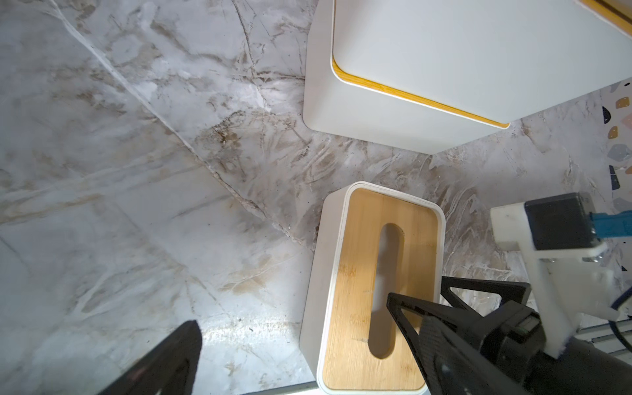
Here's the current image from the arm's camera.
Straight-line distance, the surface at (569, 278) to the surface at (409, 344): 12.0 cm.
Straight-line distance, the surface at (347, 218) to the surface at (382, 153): 13.3 cm.
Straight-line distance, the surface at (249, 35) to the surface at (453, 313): 32.6 cm.
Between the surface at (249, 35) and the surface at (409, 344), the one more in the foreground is the surface at (409, 344).
